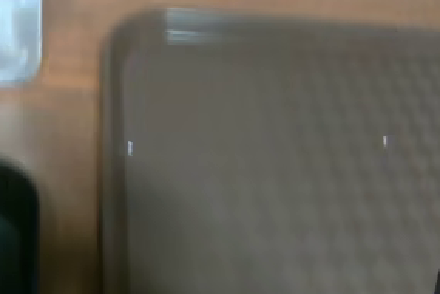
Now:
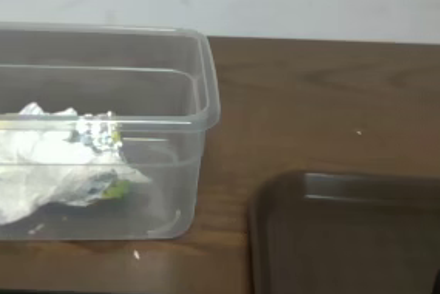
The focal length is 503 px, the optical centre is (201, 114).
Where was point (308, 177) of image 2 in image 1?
[169, 15]
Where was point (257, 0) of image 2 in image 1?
out of view
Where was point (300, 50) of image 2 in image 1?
out of view
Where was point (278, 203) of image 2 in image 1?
[138, 42]
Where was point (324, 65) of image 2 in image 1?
out of view
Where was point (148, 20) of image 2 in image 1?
out of view
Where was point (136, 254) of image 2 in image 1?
out of view
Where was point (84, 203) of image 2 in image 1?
out of view
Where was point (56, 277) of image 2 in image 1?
out of view
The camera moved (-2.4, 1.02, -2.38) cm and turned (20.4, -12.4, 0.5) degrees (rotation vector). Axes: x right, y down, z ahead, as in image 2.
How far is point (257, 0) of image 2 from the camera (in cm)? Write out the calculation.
Same point in image 1: out of view, so can't triangulate
Estimated depth: about 60.7 cm
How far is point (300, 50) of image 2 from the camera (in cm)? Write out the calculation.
Same point in image 1: out of view, so can't triangulate
Estimated depth: about 60.8 cm
